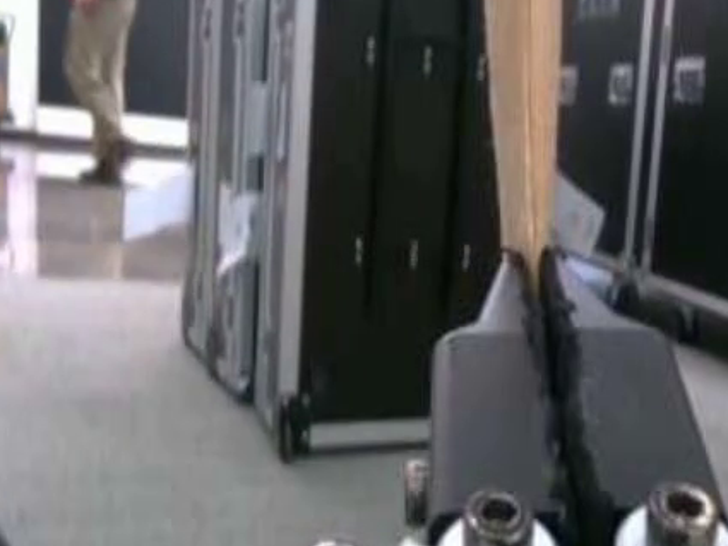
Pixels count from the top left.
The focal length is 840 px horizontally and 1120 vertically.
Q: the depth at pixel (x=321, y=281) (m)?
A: About 1.449 metres from the camera.
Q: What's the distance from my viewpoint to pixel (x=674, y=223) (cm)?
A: Close to 259.2 centimetres.
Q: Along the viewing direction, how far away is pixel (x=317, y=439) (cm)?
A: Roughly 150.5 centimetres from the viewpoint.
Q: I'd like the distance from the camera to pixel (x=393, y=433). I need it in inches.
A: I'd say 60.3 inches.
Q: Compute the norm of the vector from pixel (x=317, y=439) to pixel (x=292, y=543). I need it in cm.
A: My estimate is 28.5 centimetres.
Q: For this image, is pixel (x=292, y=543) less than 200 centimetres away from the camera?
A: Yes.
